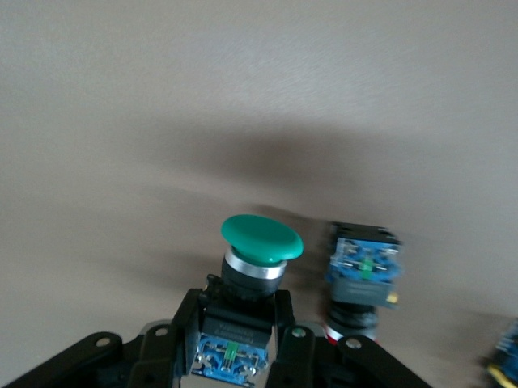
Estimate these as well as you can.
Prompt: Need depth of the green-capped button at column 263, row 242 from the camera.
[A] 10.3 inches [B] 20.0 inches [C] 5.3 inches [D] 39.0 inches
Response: C

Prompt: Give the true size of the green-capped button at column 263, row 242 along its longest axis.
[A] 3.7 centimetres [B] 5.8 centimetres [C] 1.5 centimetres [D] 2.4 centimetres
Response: A

